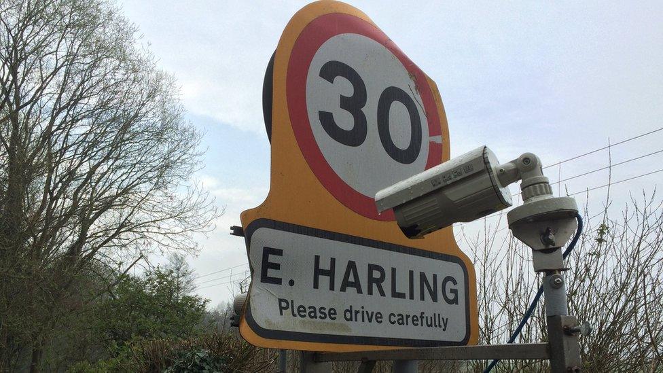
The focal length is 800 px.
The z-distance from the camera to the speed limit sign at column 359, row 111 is 2.25m.
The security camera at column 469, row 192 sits 1.87m from the camera.
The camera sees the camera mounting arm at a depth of 1.83m.
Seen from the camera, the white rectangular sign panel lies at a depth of 2.04m.
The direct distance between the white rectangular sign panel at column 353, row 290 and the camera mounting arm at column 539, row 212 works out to 0.51m.
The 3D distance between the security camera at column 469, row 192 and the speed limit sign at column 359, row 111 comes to 0.51m.
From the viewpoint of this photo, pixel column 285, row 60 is 2.11m away.
